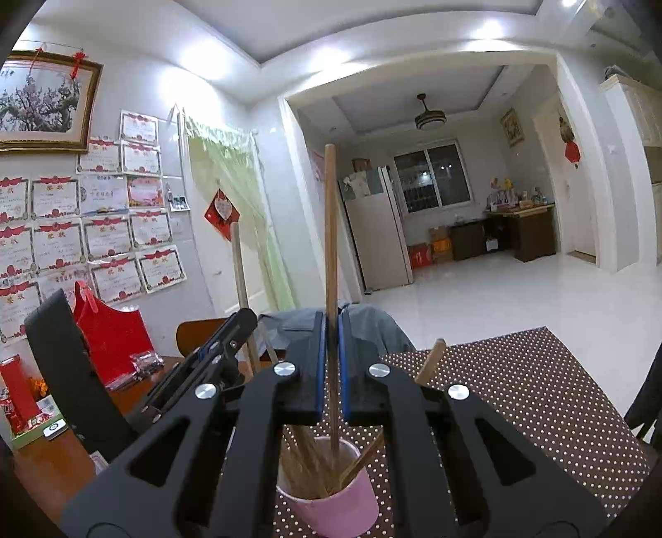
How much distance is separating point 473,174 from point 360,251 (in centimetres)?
262.2

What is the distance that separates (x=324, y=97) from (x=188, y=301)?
88.18 inches

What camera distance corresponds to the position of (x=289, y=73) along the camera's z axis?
1887 millimetres

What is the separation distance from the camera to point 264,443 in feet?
0.151

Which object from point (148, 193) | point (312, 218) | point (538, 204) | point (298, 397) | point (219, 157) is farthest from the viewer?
point (538, 204)

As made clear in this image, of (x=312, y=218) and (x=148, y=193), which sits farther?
(x=312, y=218)

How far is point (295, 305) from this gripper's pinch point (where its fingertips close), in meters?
2.307

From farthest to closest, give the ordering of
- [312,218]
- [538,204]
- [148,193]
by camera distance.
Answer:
[538,204], [312,218], [148,193]

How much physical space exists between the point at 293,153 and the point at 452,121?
3.413 meters

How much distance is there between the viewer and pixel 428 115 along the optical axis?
2.899 metres

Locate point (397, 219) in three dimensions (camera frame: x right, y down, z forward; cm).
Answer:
(91.6, -52.2, 346.5)

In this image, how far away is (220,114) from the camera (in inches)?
68.85

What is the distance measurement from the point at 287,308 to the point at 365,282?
169.7 cm

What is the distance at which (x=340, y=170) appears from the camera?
3.933 meters

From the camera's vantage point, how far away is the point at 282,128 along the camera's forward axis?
216.7 centimetres

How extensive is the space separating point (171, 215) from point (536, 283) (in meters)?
3.165

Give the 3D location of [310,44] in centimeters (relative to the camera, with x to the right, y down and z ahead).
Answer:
(-17.6, -172.9, 154.5)

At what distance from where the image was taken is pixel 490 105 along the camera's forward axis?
10.070 ft

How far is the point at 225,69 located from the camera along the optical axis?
5.068 ft

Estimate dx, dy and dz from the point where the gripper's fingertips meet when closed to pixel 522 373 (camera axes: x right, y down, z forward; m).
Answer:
(0.314, 0.157, 0.173)

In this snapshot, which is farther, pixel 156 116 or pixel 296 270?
pixel 296 270

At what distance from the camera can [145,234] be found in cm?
102.1

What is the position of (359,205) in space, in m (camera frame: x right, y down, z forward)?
(0.387, -0.721, 3.581)

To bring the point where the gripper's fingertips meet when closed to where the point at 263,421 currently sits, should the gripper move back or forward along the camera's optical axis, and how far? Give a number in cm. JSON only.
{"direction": "back", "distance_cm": 7.6}

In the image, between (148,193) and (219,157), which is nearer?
(148,193)

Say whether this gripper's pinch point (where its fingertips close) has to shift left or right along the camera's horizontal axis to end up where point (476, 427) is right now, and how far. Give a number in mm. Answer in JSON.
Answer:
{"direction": "right", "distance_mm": 37}

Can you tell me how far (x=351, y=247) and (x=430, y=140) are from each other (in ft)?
8.528
